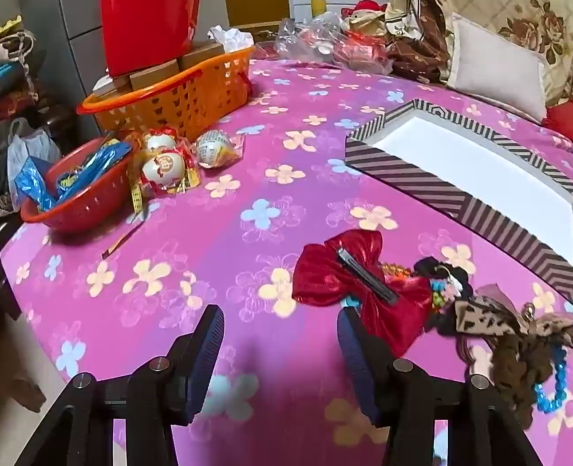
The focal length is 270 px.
How far does the surface at <149, 298> lie from the point of view of this shot? In inches, please.

8.1

The surface at <207, 197> to the surface at <149, 298>, how far? In inches, please.

5.1

Is the surface at <494, 204> or is the surface at <414, 154> the farther one from the camera?

surface at <414, 154>

Okay, the surface at <304, 347> versus the surface at <195, 263>: which one's closer to the camera?

surface at <304, 347>

What's the length of the vector from the surface at <414, 154> to the surface at <494, 204>? In inches, please.

4.8

